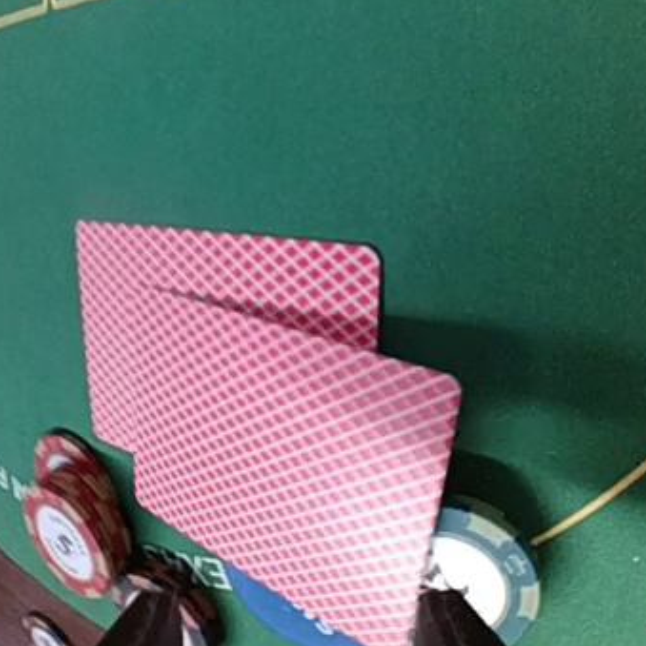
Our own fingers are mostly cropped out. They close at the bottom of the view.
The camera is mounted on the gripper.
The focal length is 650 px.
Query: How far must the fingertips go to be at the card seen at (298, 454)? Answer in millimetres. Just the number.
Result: 41
